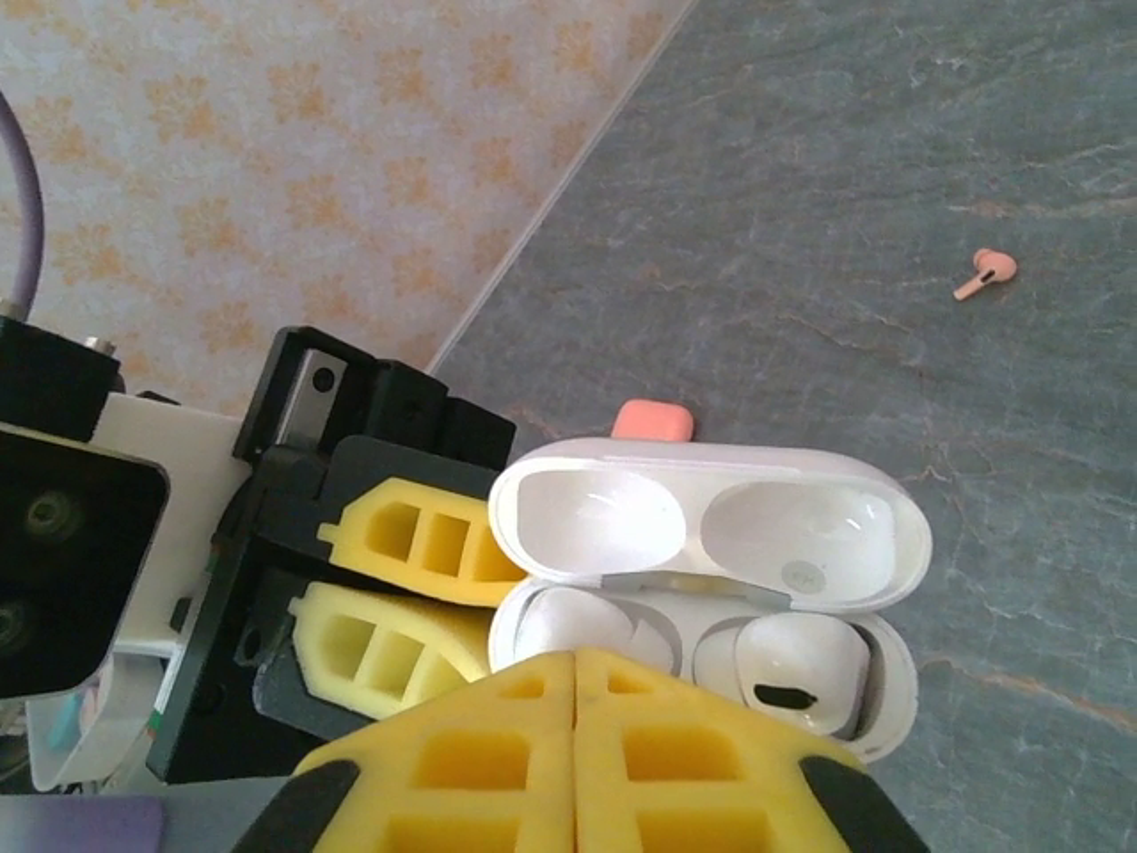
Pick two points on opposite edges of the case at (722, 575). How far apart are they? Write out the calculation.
Actual size ~ 5.7 cm
Opposite edges: (490, 519), (877, 613)
Apparent size = sqrt((877 - 490)**2 + (613 - 519)**2) = 398 px
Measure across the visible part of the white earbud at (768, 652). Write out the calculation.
Actual size ~ 2.0 cm
Opposite edges: (718, 632), (861, 689)
Apparent size = sqrt((861 - 718)**2 + (689 - 632)**2) = 154 px
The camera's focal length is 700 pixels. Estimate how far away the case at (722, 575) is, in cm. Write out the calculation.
Distance from the camera = focal length * actual size / apparent size = 700 * 5.7 / 398 = 10.0 cm
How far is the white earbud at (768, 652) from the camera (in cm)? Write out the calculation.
Distance from the camera = focal length * actual size / apparent size = 700 * 2.0 / 154 = 9.1 cm
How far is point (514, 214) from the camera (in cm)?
76.3
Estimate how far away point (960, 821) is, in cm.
29.8
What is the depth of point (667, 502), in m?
0.098
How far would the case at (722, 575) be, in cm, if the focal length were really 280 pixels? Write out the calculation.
Distance from the camera = focal length * actual size / apparent size = 280 * 5.7 / 398 = 4.0 cm
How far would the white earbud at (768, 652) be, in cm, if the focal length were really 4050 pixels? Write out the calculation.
Distance from the camera = focal length * actual size / apparent size = 4050 * 2.0 / 154 = 52.6 cm
